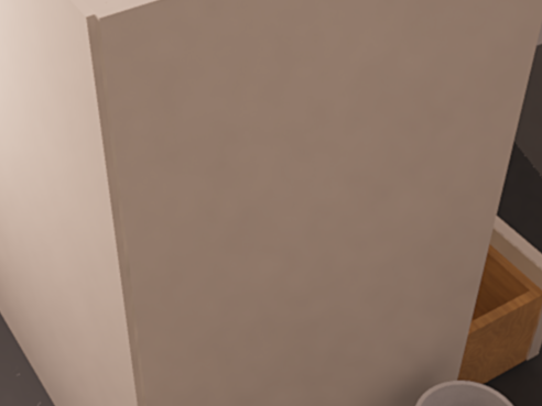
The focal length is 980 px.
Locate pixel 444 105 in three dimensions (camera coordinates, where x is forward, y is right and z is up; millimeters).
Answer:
(508, 89, 50)

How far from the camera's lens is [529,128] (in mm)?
1314

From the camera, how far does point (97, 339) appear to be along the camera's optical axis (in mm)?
545

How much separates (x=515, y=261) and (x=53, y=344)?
35.4 centimetres

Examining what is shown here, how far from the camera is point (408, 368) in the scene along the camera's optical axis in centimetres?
66.0

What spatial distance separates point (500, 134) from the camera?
1.816ft

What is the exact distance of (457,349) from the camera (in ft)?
2.25

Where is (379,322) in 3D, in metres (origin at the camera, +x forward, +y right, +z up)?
(0.603, 0.067, -0.074)

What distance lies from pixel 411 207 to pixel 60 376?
30.0 centimetres

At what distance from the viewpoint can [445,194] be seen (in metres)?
0.56

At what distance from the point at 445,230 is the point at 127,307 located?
20.8cm

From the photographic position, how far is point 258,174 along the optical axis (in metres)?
0.46

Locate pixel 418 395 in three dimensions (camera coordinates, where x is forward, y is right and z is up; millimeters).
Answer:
(694, 104, -136)

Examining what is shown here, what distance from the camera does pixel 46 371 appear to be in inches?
29.13

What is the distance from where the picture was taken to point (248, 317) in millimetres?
522
